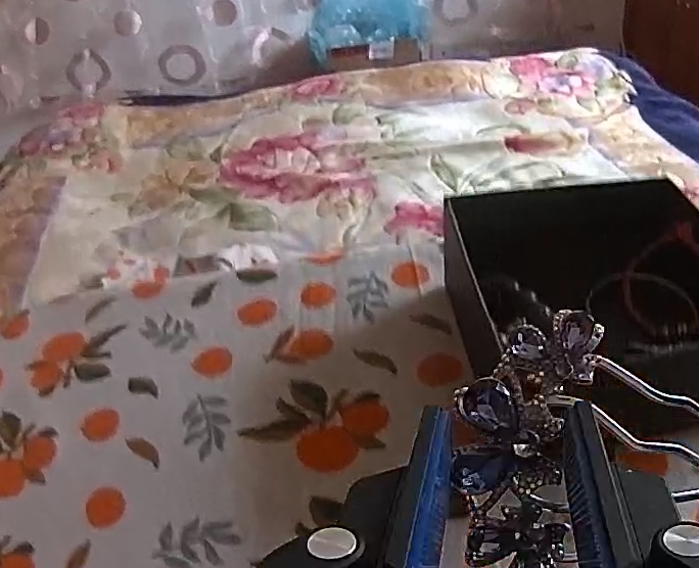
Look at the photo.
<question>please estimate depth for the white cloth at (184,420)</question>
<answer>Estimated at 11.2 inches.</answer>
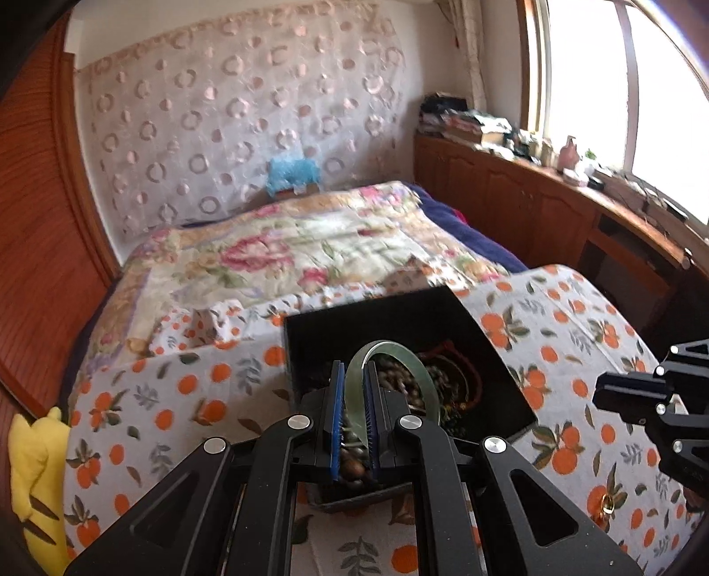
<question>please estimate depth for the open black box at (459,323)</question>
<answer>Estimated at 7.4 inches.</answer>
